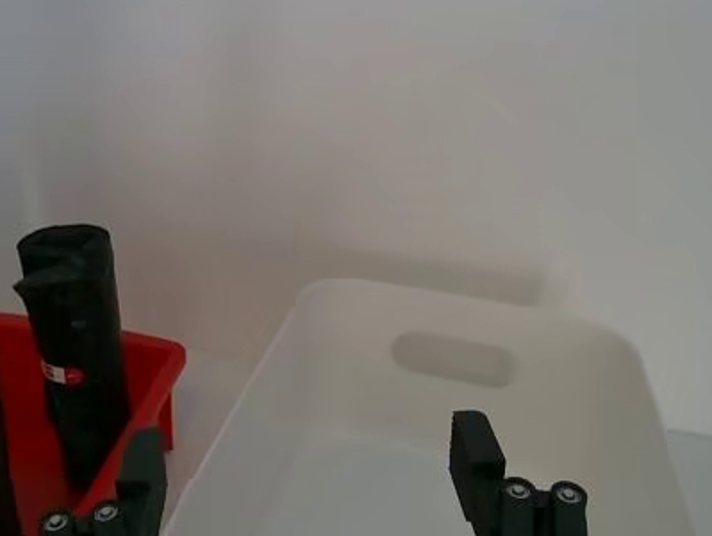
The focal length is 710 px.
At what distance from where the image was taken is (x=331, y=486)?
1.431ft

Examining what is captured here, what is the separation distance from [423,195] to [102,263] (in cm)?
21.6

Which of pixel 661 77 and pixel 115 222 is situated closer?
pixel 661 77

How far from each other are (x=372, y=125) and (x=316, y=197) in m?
0.065

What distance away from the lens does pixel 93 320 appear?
1.182ft

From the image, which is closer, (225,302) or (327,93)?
(327,93)

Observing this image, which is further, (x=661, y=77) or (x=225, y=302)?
(x=225, y=302)

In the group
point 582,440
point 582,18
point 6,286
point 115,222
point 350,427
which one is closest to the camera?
point 582,18

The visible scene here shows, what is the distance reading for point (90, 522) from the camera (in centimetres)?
14.1

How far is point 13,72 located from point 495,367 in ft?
1.260

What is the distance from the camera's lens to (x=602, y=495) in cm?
40.0

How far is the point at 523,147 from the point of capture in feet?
1.457

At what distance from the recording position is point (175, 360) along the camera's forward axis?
42.8 centimetres

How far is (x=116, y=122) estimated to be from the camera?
18.83 inches

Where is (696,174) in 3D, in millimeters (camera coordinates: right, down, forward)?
(203, -57, 436)

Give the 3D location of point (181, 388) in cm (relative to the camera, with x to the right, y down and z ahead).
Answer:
(-13.0, 8.9, 51.7)

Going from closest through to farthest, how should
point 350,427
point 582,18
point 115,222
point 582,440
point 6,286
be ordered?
1. point 582,18
2. point 582,440
3. point 350,427
4. point 115,222
5. point 6,286

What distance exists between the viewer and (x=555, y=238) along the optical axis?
47.0cm

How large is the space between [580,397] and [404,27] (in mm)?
243

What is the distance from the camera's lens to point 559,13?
15.89 inches

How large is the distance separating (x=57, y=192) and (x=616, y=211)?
15.48 inches

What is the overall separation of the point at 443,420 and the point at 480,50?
23.3 centimetres

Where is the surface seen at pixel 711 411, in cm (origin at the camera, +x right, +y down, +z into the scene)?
(24.5, 9.9, 51.6)
